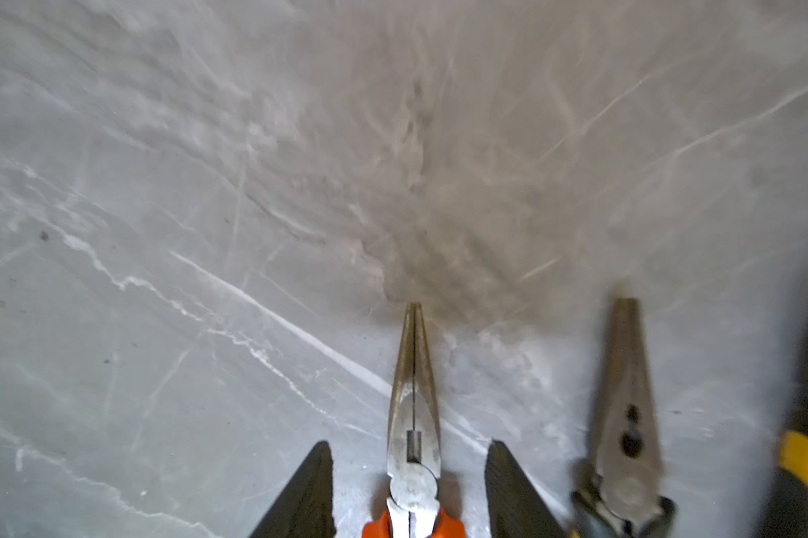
If the end effector travels 7 centimetres straight along where it's pointed, does it stop short of the orange pliers at (x=412, y=382)? Return a boolean.
=> false
My fingers vs the orange pliers at (x=412, y=382): how far apart, left to right?
=> 0.3 centimetres right
